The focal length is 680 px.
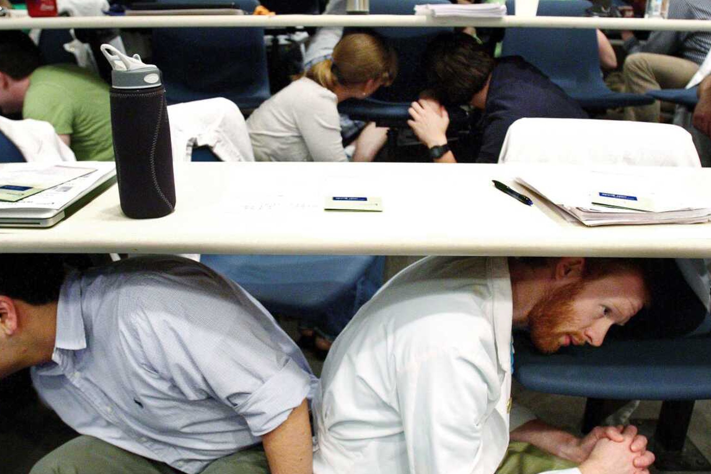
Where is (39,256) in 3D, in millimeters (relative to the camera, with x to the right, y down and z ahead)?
(-538, 34, 1133)

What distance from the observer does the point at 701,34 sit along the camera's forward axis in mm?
3543

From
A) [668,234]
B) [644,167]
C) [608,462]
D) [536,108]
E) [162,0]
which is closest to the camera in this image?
[668,234]

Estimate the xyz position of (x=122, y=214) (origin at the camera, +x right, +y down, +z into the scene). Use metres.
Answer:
(-0.37, -0.04, 1.05)

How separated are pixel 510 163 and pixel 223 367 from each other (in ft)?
2.46

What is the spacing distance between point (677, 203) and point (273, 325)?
0.71 metres

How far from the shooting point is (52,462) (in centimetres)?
118

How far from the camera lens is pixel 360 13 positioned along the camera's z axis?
8.66 feet

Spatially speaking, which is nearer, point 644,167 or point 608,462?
point 608,462

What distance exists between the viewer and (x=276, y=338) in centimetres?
123

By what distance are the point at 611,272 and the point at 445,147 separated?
54.4 inches

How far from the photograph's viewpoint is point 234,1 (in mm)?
2825

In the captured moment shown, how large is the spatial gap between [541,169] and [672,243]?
419 millimetres

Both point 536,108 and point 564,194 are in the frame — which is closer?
point 564,194

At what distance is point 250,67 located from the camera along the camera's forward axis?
307 centimetres

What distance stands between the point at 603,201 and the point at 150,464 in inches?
36.7

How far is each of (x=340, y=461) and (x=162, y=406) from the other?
32 centimetres

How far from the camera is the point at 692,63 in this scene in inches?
140

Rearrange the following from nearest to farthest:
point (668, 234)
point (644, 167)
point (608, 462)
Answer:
point (668, 234), point (608, 462), point (644, 167)

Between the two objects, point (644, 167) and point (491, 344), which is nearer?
point (491, 344)

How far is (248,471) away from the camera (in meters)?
1.20

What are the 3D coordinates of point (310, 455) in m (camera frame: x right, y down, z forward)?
(-0.08, 0.37, 1.14)

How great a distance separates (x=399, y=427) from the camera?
1097 millimetres
